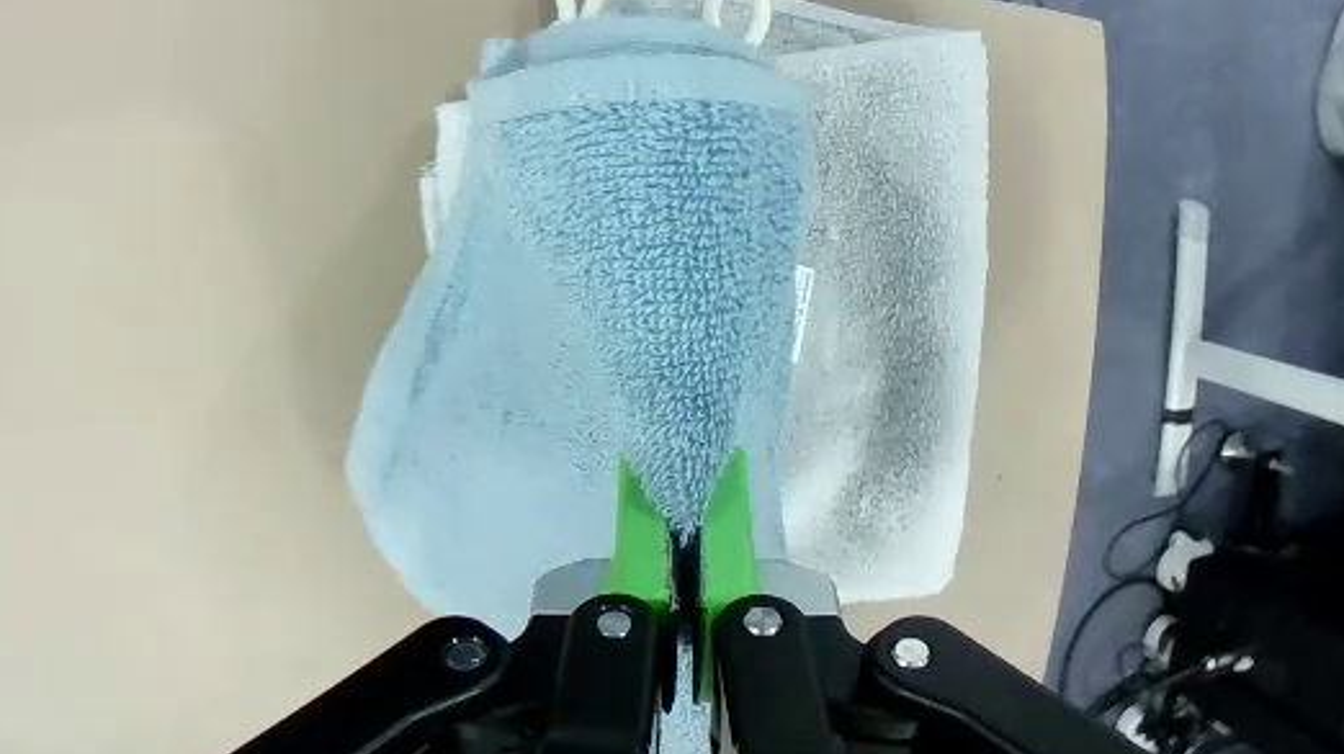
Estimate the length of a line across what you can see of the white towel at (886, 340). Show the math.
Actual size ≈ 20.2 cm
Opposite edges: (874, 20), (897, 599)
Apparent size = √((897 − 874)² + (599 − 20)²) = 579 px
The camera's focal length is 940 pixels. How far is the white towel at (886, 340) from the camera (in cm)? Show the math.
Distance = focal length × actual size ÷ apparent size = 940 × 20.2 ÷ 579 = 32.8 cm
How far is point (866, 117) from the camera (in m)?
0.294
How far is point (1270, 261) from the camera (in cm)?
143.2
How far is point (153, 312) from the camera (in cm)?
27.8
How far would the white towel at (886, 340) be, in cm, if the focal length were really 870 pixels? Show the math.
Distance = focal length × actual size ÷ apparent size = 870 × 20.2 ÷ 579 = 30.4 cm
